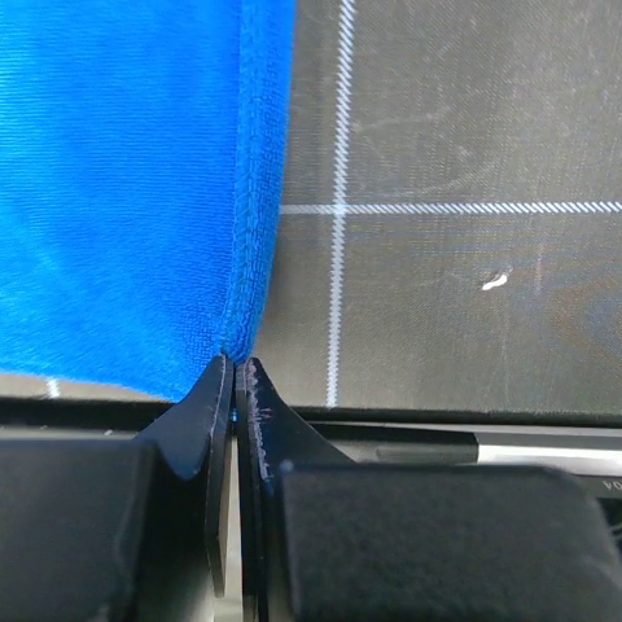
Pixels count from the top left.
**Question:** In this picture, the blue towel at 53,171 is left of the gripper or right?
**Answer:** left

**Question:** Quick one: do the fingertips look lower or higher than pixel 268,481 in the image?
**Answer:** higher

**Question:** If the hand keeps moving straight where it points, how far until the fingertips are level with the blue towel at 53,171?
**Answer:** 52 millimeters

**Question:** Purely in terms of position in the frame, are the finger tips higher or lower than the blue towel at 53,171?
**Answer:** lower

